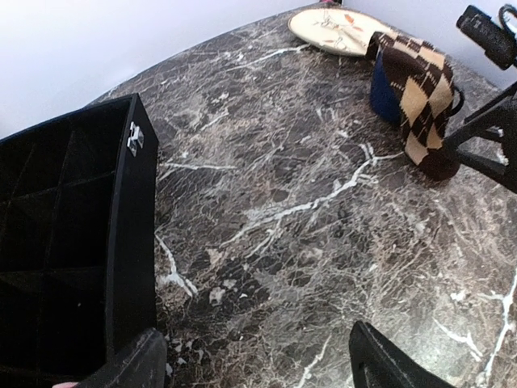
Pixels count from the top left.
Relative to the gripper, where exactly is the black divided box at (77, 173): left/right, above/below, ahead/behind?
Left 187 mm / up 2 mm / forward 181 mm
Is the metal latch located at the right of the gripper, in this picture? (Y/N)
N
what depth is the metal latch at
222 mm
